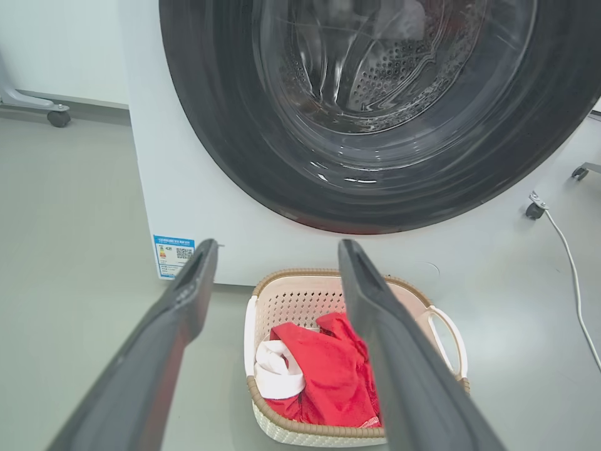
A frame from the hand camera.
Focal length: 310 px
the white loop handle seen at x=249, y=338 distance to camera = 409 mm
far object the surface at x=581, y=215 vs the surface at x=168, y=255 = the surface at x=581, y=215
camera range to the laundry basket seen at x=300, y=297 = 537 mm
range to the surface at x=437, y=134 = 442 mm
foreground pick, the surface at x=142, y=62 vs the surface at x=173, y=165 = the surface at x=142, y=62
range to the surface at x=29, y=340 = 456 mm
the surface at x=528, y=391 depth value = 600 mm
